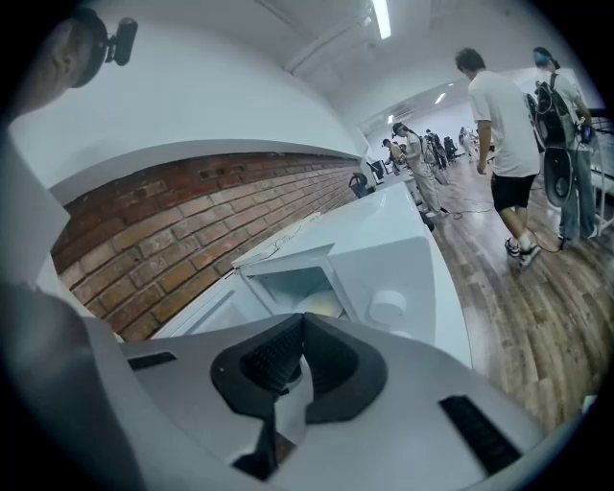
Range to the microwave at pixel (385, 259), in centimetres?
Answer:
12.3 cm
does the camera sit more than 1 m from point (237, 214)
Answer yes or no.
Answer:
no
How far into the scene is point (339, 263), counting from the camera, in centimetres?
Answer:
15.4 cm
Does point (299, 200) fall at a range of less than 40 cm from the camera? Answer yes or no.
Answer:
no
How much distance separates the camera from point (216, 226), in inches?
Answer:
19.2 in
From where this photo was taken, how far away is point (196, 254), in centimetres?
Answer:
41.1 cm
